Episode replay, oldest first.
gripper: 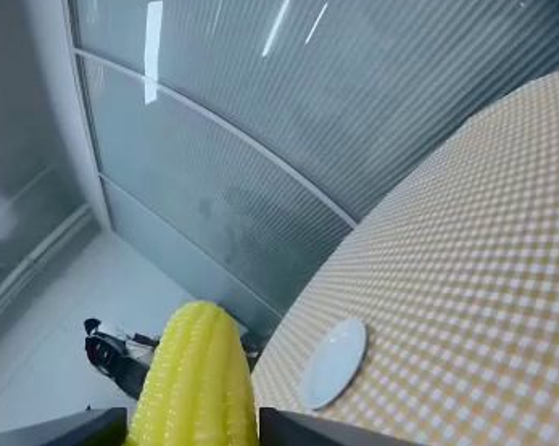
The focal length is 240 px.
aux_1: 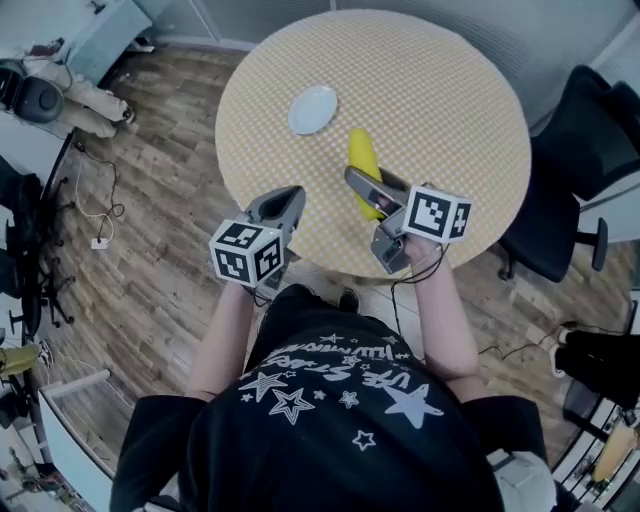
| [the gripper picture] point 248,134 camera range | 105 cm |
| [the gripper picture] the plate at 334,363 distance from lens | 37 cm |
